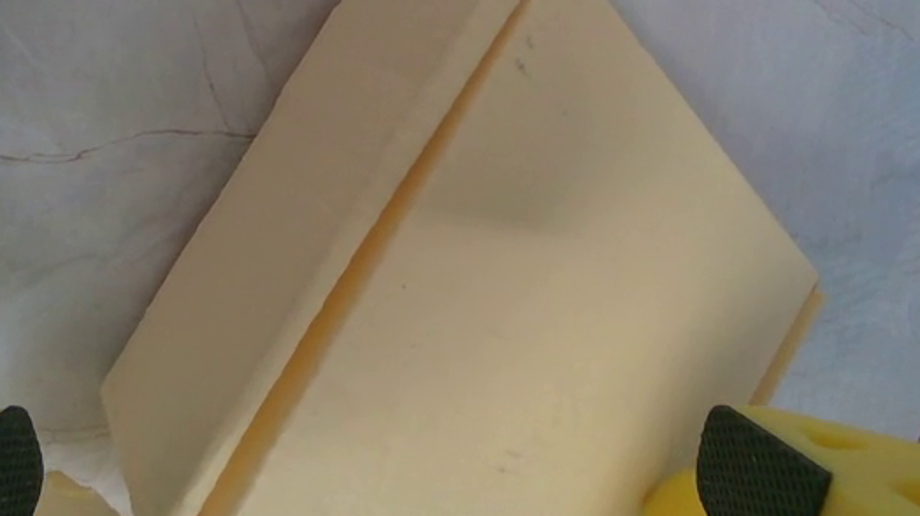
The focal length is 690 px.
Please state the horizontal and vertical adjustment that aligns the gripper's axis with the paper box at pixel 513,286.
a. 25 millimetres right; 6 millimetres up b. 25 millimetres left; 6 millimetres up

a.

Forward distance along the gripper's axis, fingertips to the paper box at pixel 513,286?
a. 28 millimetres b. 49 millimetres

a.

